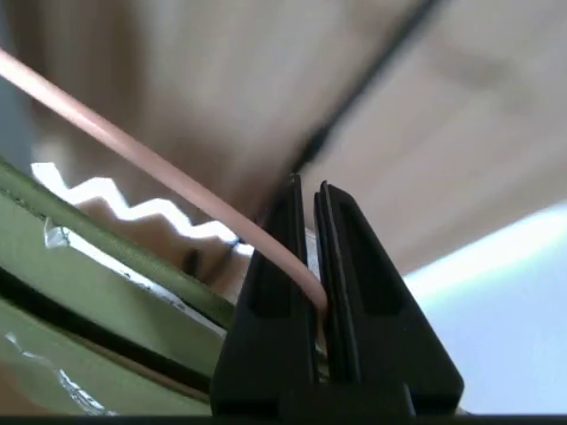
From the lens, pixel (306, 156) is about 91.3 centimeters away.
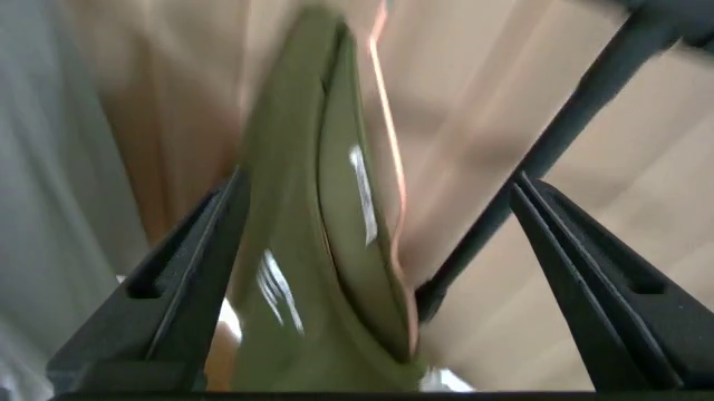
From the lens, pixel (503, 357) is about 87.5 centimeters away.
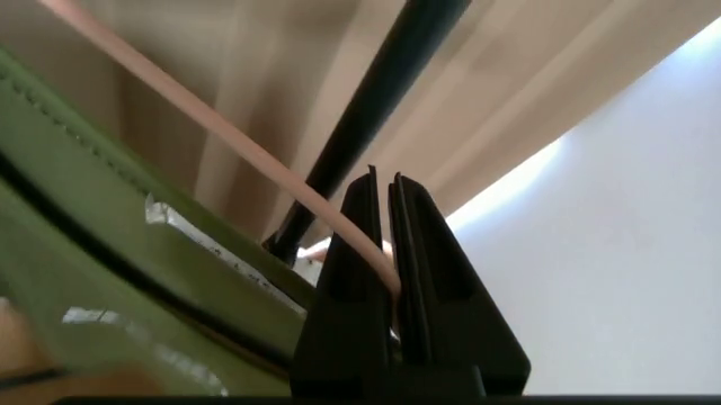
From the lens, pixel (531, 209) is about 88.4 centimeters away.
